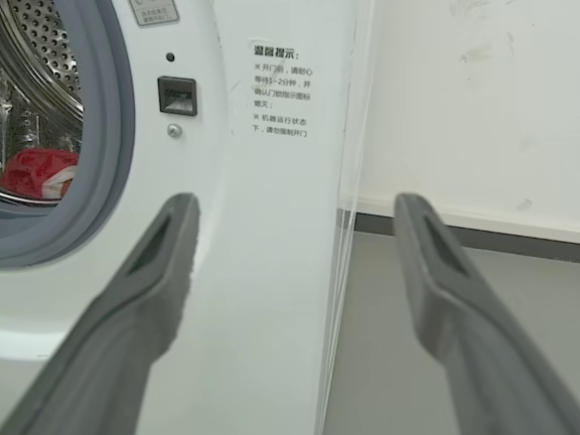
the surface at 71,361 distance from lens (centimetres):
7
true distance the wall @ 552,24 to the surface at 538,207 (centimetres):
33
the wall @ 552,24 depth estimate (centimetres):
74
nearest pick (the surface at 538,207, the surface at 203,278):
surface at 203,278
